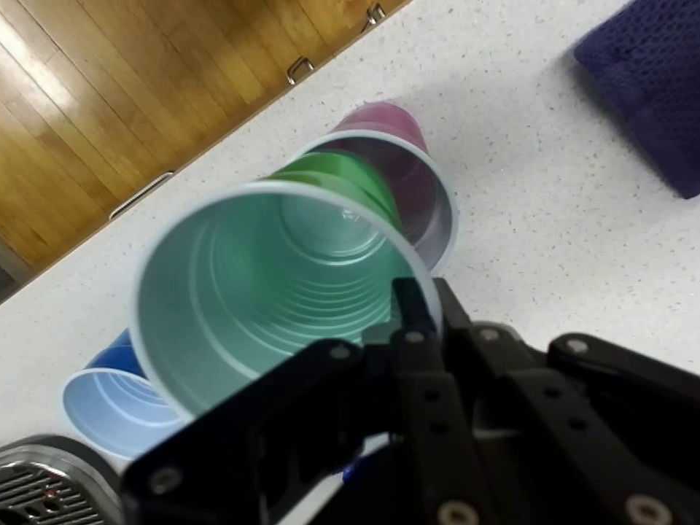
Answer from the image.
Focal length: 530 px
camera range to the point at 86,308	470 mm
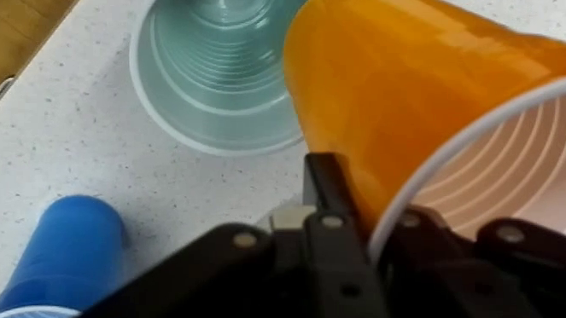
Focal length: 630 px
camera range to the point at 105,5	360 mm
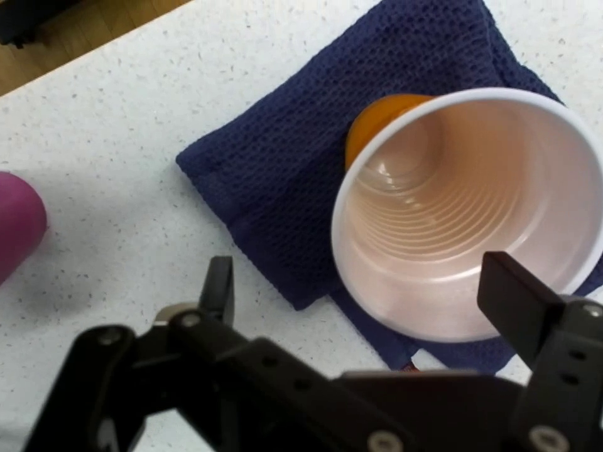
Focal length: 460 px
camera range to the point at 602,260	315 mm
